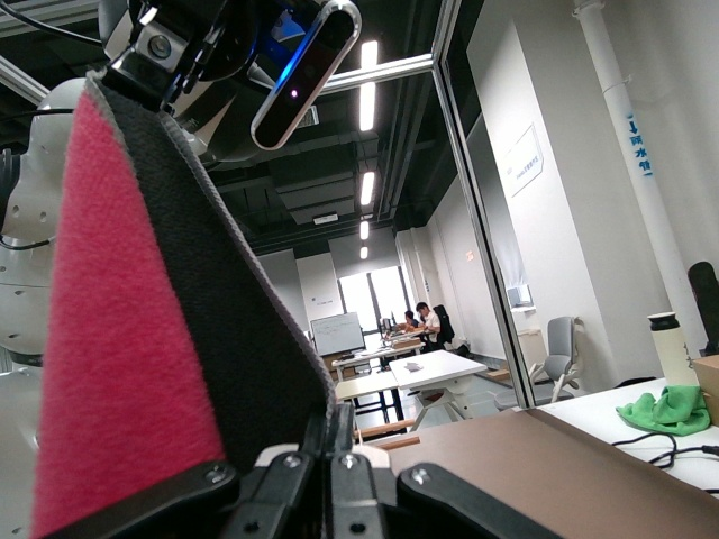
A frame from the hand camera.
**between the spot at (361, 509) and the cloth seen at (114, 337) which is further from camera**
cloth seen at (114, 337)

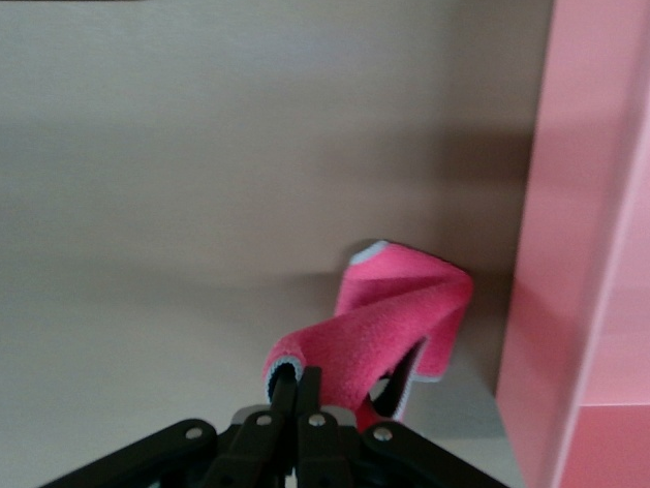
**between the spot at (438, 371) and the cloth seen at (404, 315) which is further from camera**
spot at (438, 371)

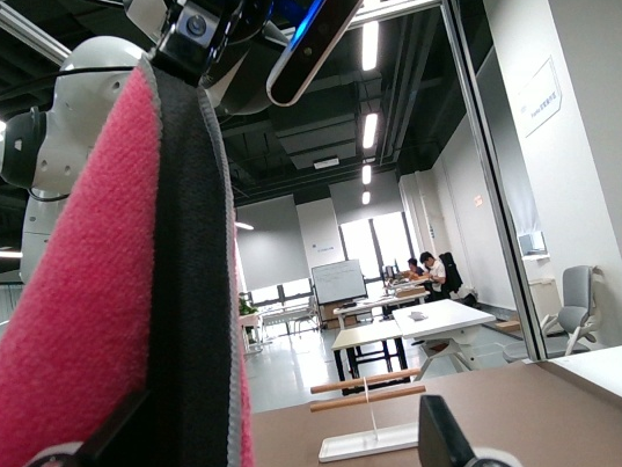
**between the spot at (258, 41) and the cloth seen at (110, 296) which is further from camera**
spot at (258, 41)

